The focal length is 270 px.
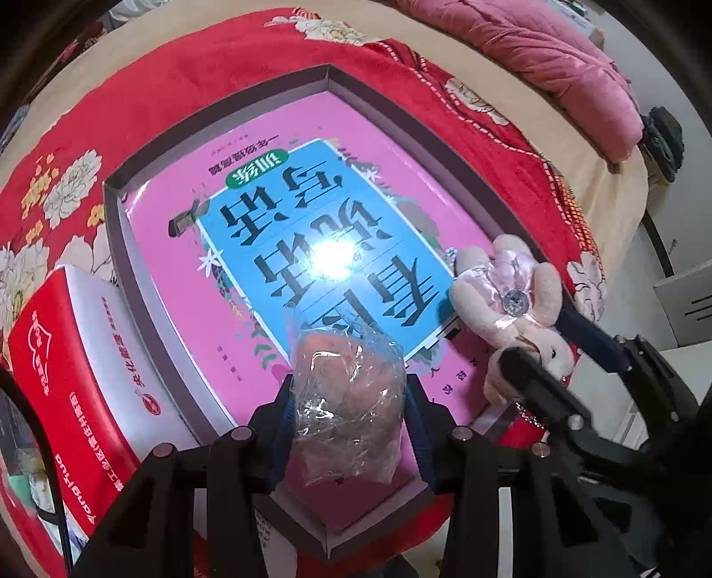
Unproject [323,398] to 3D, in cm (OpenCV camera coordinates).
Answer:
(-1.0, 3.0, 9.0)

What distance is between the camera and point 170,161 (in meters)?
0.159

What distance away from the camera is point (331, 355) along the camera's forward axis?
0.313 feet

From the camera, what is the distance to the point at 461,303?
0.139 metres

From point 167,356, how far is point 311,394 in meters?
0.095

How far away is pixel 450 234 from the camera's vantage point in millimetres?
177

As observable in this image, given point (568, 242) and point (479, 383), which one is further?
point (568, 242)

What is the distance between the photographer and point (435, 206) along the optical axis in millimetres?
181

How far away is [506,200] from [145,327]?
26.6 centimetres

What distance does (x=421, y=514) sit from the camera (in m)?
0.138

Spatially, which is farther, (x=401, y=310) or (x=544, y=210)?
(x=544, y=210)

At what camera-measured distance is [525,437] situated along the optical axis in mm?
161

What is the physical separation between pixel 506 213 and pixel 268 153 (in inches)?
7.00

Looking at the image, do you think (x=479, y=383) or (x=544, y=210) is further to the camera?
(x=544, y=210)

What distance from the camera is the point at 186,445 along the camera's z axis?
92 mm

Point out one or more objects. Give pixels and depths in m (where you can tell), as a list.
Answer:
- shallow box (116, 213)
- plastic-wrapped soft toy (349, 400): 0.090 m
- pink box (213, 111): 0.157 m

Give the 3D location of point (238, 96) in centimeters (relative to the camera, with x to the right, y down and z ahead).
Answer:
(-9.6, -17.8, 15.9)

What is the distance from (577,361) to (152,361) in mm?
337
